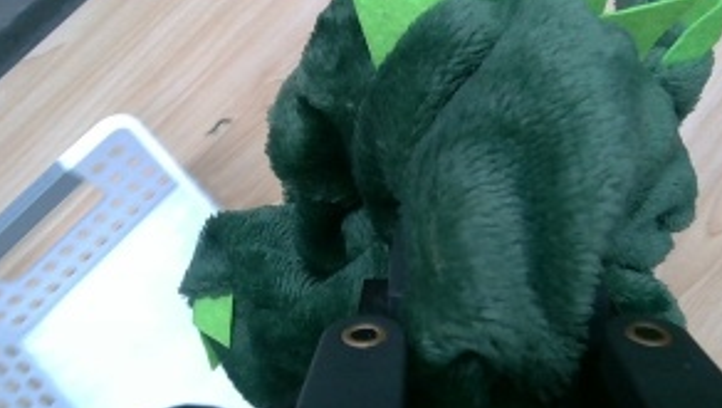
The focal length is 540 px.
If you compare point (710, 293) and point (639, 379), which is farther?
point (710, 293)

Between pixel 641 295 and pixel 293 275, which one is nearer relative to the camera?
pixel 641 295

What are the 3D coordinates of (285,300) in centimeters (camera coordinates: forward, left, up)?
(11.2, 1.5, -2.0)

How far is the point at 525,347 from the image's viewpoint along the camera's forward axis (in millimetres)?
66

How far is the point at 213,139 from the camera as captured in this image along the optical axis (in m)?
0.39

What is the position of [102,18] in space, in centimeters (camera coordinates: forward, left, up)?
(44.4, 20.0, 14.5)

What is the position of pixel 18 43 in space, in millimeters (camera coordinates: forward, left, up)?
(458, 270, 128)

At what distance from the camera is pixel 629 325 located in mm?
70

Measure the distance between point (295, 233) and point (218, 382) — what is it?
0.25m

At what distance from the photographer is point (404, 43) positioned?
8.2 cm

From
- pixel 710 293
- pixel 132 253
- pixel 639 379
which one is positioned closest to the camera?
pixel 639 379

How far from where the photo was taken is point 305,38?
39.8cm

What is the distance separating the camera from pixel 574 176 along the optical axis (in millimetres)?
64

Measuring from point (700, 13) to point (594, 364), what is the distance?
0.09 meters

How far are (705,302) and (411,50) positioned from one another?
29.1 cm

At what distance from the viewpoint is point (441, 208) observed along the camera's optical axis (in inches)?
2.73

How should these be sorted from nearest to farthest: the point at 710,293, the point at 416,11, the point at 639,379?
the point at 639,379 → the point at 416,11 → the point at 710,293

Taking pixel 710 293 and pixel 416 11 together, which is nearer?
pixel 416 11

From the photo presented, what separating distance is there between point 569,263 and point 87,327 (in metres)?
0.37

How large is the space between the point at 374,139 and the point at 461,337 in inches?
1.38

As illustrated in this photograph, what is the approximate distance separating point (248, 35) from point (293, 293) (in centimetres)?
33.7

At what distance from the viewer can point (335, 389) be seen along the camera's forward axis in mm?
62

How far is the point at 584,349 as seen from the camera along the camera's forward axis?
0.229ft
